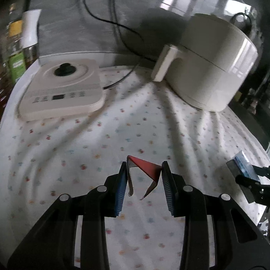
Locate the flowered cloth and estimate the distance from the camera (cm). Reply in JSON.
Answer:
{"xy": [102, 145], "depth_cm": 18.3}

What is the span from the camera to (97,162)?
165 mm

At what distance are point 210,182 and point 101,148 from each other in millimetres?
185

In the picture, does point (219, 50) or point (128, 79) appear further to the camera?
point (128, 79)

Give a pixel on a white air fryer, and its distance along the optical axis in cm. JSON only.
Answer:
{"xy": [213, 68], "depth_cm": 22.1}

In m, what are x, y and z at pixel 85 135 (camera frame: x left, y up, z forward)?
(0.074, 0.000, 0.183)

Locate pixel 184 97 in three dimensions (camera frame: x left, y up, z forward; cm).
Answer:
(-12.9, 9.8, 30.6)

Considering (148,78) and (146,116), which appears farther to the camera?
(148,78)

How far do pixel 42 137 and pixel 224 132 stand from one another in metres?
0.403

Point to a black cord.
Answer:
(123, 78)

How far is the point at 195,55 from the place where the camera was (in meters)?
0.233

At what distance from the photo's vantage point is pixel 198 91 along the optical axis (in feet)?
0.899

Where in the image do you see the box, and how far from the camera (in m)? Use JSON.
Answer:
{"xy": [240, 163], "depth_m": 0.172}

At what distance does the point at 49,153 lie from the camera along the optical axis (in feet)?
0.494

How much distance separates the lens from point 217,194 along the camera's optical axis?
0.166 meters

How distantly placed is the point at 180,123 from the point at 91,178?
193mm

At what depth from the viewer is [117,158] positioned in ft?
0.580

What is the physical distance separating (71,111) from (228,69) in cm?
34.2

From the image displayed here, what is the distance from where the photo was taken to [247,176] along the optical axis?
0.156 m

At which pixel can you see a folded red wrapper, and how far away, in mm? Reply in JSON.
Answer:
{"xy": [147, 166], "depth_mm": 107}

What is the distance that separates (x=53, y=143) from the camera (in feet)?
0.529

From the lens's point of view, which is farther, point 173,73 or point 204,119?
point 173,73
